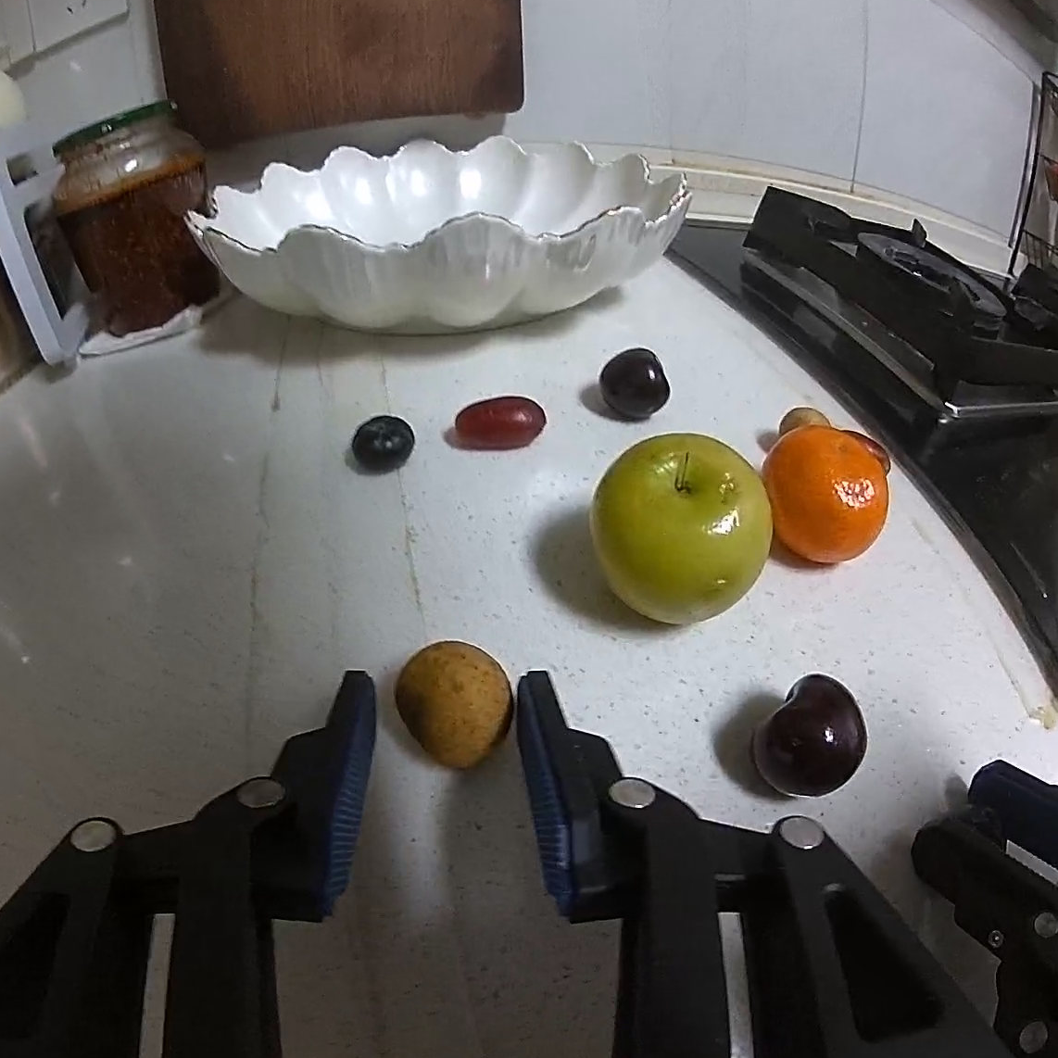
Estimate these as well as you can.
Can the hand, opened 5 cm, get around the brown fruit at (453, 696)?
Yes
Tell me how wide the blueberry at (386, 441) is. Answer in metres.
0.022 m
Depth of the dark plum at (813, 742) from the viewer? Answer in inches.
3.9 in
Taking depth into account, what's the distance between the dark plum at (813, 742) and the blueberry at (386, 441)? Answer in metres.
0.158 m
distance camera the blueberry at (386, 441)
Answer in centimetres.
19.4 cm
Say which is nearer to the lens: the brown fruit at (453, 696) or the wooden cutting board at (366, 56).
The brown fruit
